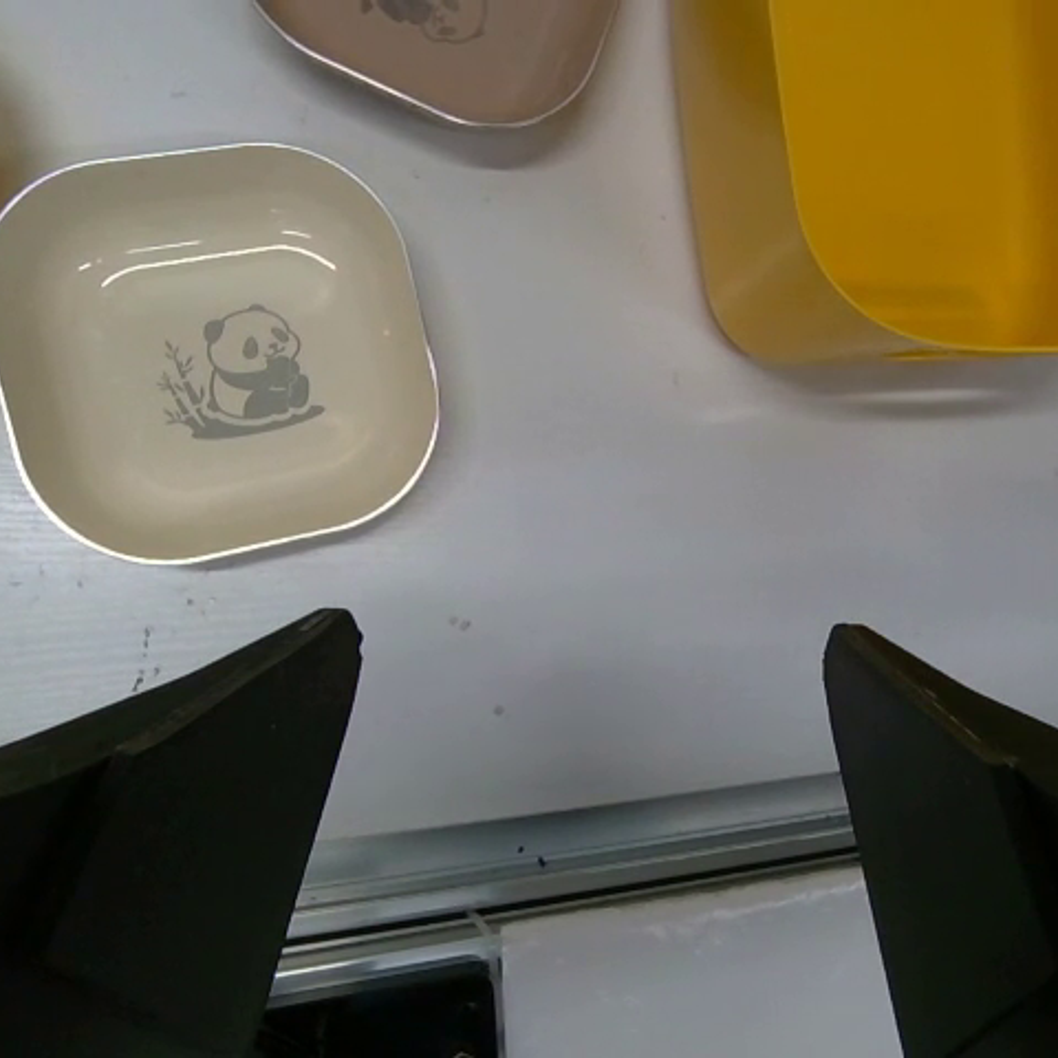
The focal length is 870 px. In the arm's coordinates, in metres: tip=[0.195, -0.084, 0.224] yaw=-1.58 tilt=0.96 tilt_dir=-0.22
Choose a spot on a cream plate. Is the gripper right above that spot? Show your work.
Cream plate: pixel (203, 353)
Going straight down, the gripper lands at: (457, 601)
Gap right in the picture ~ -0.100 m
Gap up in the picture ~ 0.096 m
Picture right, in the arm's axes = (cos(yaw), sin(yaw)) = (cos(-1.58), sin(-1.58)) = (-0.009, -1.000)
Picture up, in the arm's axes = (-sin(yaw), cos(yaw)) = (1.000, -0.009)
Move = gap right * picture right + gap up * picture up = -0.100 * (-0.009, -1.000) + 0.096 * (1.000, -0.009) = (0.097, 0.099) m
New position = tip + move = (0.195, -0.084) + (0.097, 0.099) = (0.292, 0.015) m
Distance to move = sqrt(0.097**2 + 0.099**2) = 0.139 m
Lined up (within 0.02 m)? 0.139 >= 0.02, so no
